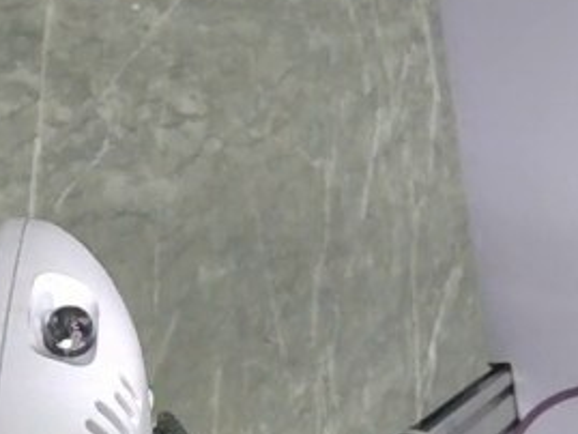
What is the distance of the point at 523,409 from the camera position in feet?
2.55

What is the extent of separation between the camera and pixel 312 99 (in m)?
0.55

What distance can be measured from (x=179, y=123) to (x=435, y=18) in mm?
361

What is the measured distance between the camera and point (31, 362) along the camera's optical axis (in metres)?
0.10

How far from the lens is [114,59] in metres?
0.39

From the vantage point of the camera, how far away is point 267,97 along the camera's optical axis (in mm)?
499

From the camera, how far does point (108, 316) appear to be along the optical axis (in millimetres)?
104

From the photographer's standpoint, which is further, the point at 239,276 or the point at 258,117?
the point at 258,117

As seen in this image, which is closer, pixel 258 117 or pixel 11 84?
pixel 11 84

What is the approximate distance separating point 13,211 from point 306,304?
0.22 metres

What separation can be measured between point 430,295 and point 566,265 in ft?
0.45

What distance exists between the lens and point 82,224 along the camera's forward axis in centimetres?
35.8

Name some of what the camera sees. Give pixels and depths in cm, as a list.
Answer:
- remote [52, 420]: 9.4 cm

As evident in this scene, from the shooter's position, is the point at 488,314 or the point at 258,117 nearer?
the point at 258,117

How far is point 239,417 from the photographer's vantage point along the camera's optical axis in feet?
1.43

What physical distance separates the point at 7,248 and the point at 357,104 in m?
0.50

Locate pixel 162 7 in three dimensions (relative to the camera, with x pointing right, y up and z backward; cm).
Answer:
(-5.8, 9.4, -42.5)

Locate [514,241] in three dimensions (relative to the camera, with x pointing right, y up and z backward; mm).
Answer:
(170, -22, -763)
